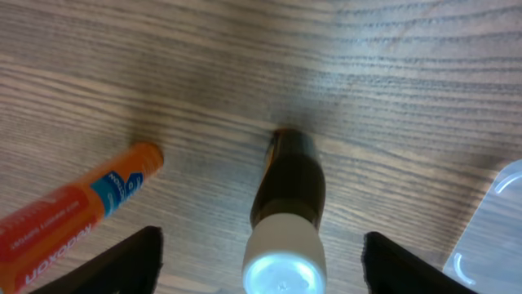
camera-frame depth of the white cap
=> 0.083 meters
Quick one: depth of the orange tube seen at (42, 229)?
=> 0.108 meters
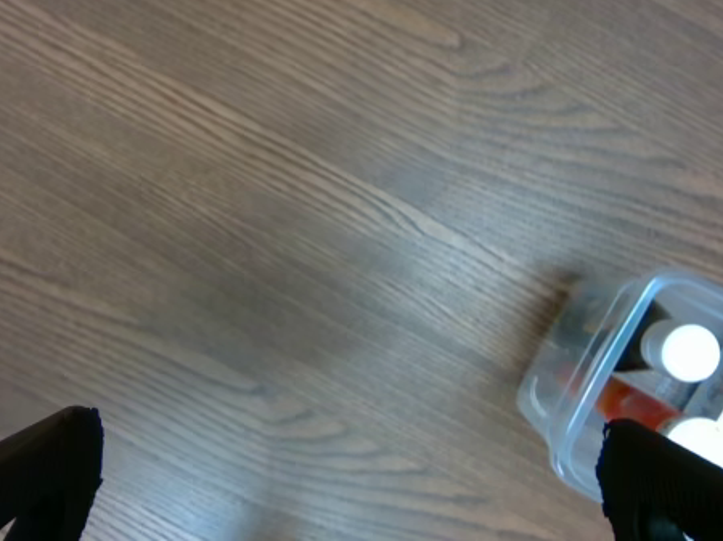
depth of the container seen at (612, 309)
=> 0.297 meters
